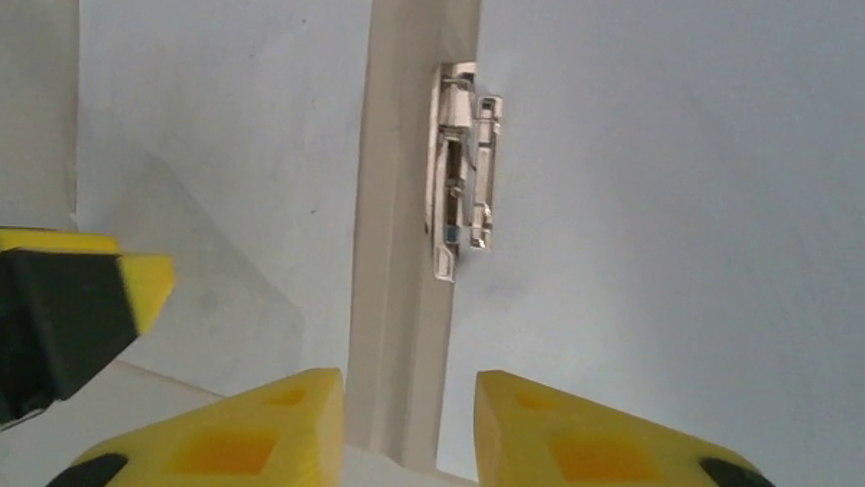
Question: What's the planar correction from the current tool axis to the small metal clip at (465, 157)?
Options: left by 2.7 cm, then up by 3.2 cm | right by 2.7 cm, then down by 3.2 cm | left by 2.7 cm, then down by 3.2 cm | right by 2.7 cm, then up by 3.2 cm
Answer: right by 2.7 cm, then down by 3.2 cm

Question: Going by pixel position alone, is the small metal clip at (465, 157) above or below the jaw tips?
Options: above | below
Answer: above

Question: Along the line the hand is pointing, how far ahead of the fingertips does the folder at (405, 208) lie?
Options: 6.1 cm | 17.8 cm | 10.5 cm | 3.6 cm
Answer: 17.8 cm

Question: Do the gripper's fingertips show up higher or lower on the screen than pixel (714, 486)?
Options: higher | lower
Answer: higher

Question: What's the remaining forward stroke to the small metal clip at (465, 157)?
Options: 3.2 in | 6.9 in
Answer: 6.9 in

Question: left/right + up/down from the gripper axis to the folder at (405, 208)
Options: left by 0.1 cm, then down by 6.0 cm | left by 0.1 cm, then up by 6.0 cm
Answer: left by 0.1 cm, then down by 6.0 cm

